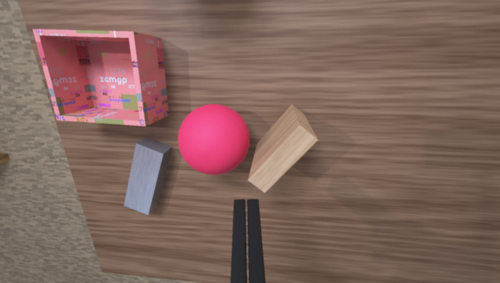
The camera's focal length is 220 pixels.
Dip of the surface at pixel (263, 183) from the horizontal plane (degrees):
0
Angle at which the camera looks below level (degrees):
70
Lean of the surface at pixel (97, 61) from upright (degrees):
90
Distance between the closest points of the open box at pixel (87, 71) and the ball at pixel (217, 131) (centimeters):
2.9
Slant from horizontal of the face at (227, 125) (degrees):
52
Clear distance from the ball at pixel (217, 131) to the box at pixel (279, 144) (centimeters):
0.7
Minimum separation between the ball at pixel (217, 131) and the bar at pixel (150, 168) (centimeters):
3.2
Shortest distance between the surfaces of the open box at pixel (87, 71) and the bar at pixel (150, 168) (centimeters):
2.7
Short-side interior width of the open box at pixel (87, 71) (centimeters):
6.8
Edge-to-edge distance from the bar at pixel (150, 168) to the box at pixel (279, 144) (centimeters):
9.9
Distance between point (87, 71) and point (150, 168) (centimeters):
12.1
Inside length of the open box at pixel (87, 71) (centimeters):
8.0
